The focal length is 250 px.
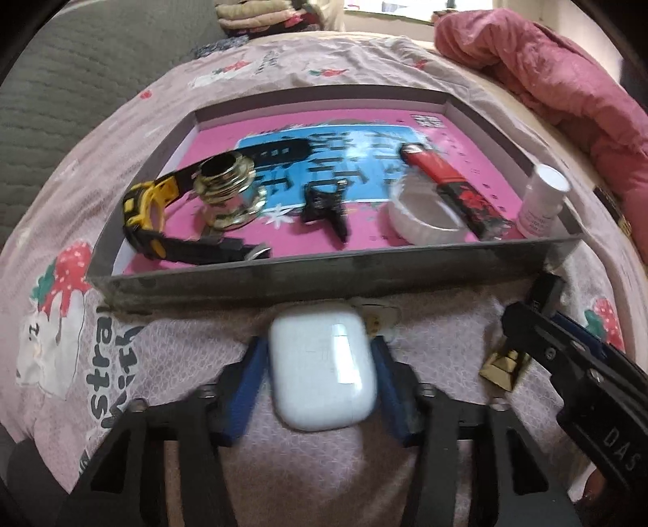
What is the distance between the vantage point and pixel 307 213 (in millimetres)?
130

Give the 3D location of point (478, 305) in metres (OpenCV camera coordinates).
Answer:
(0.085, 0.015, 0.114)

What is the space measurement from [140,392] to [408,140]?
26.5 centimetres

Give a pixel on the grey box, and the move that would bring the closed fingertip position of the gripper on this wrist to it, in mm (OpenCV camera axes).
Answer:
(316, 279), offset (-1, -34, -29)

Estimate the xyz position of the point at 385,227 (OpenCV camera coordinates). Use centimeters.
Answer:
(3.6, -2.8, 13.4)

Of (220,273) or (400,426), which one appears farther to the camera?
(220,273)

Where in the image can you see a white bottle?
[542,199]

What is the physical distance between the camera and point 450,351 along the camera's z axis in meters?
0.107

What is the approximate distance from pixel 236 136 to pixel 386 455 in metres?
0.271

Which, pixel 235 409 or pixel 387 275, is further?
pixel 387 275

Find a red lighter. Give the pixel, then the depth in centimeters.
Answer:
[454, 182], 11.0 centimeters

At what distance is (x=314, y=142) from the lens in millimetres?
186

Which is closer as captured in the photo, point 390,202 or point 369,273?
point 369,273

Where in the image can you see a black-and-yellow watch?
[146,210]

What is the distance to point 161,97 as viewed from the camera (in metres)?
0.355

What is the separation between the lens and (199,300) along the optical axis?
0.113m

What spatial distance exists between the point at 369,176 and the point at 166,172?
172 millimetres

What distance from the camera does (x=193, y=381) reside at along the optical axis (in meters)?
0.102

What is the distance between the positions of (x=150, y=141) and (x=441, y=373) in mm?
381

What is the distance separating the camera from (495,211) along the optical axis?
99 mm

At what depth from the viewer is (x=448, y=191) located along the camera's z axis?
10.9cm

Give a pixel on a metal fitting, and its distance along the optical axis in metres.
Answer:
(229,190), 0.122 metres

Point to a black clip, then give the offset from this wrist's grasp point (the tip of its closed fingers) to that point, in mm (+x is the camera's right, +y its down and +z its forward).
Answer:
(324,206), offset (2, -71, -5)
